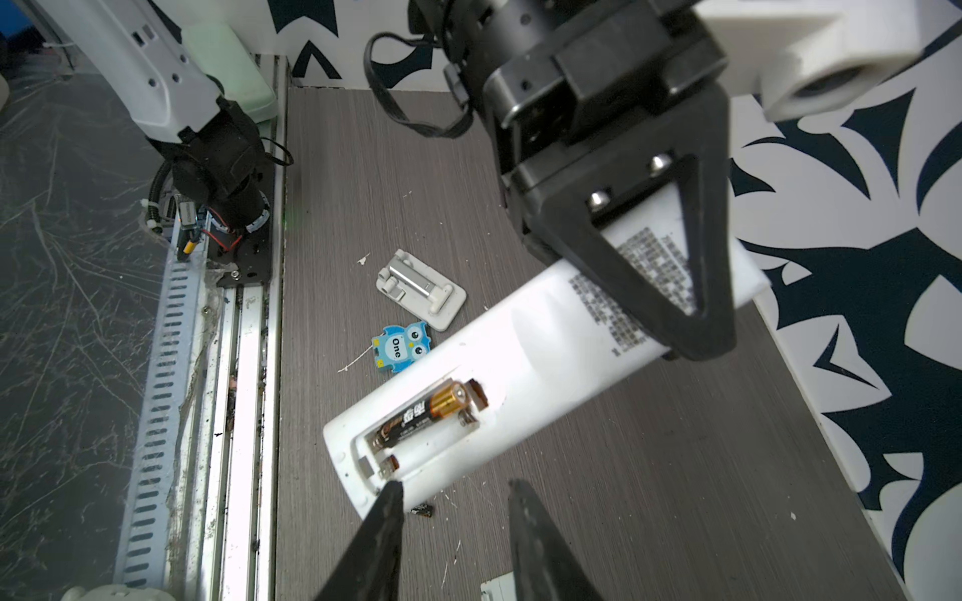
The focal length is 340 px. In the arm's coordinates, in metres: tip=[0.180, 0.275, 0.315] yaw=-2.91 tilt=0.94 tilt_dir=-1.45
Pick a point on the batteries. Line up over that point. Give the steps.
Batteries: pixel (432, 411)
Where the gripper would land: (438, 492)
Offset right in the picture ≈ -0.005 m
Offset up in the picture ≈ 0.027 m
Picture right, in the arm's axes = (cos(yaw), sin(yaw)) = (cos(-2.91), sin(-2.91)) = (-0.973, -0.230)
Picture up, in the arm's axes = (-sin(yaw), cos(yaw)) = (0.230, -0.973)
Move = offset right × picture right + offset up × picture up = -0.005 × (-0.973, -0.230) + 0.027 × (0.230, -0.973) = (0.011, -0.025) m
New position = tip + move = (0.180, 0.275) + (0.011, -0.025) = (0.191, 0.250) m
Length of the move = √(0.011² + (-0.025)²) = 0.027 m
Lined up before moving (within 0.02 m)? 0.027 ≥ 0.02, so no
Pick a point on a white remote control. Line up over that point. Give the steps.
White remote control: pixel (521, 375)
Where the gripper would land: (438, 492)
Offset right in the picture ≈ 0.029 m
Offset up in the picture ≈ 0.038 m
Picture right, in the arm's axes = (cos(yaw), sin(yaw)) = (cos(-2.91), sin(-2.91)) = (-0.973, -0.230)
Picture up, in the arm's axes = (-sin(yaw), cos(yaw)) = (0.230, -0.973)
Move = offset right × picture right + offset up × picture up = 0.029 × (-0.973, -0.230) + 0.038 × (0.230, -0.973) = (-0.019, -0.044) m
New position = tip + move = (0.180, 0.275) + (-0.019, -0.044) = (0.161, 0.231) m
Length of the move = √((-0.019)² + (-0.044)²) = 0.048 m
Lined up before moving (within 0.02 m)? 0.048 ≥ 0.02, so no
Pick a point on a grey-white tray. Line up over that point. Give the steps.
Grey-white tray: pixel (421, 288)
Where the gripper would land: (438, 492)
Offset right in the picture ≈ -0.002 m
Offset up in the picture ≈ 0.213 m
Picture right, in the arm's axes = (cos(yaw), sin(yaw)) = (cos(-2.91), sin(-2.91)) = (-0.973, -0.230)
Picture up, in the arm's axes = (-sin(yaw), cos(yaw)) = (0.230, -0.973)
Move = offset right × picture right + offset up × picture up = -0.002 × (-0.973, -0.230) + 0.213 × (0.230, -0.973) = (0.051, -0.207) m
New position = tip + move = (0.180, 0.275) + (0.051, -0.207) = (0.231, 0.068) m
Length of the move = √(0.051² + (-0.207)²) = 0.213 m
Lined up before moving (within 0.02 m)? 0.213 ≥ 0.02, so no
